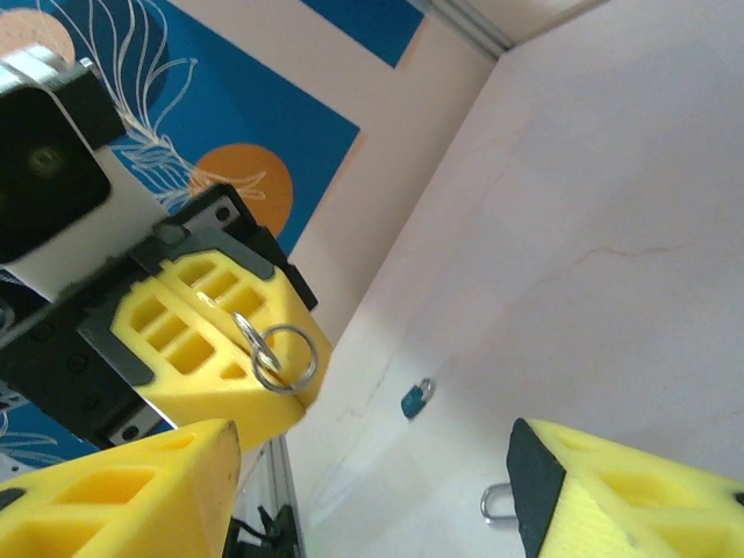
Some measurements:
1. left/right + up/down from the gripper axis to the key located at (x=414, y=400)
It's 3.9 centimetres to the right and 23.3 centimetres down in the gripper's frame.
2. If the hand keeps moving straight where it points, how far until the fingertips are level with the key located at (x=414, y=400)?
The key located at (x=414, y=400) is 27.6 centimetres ahead.
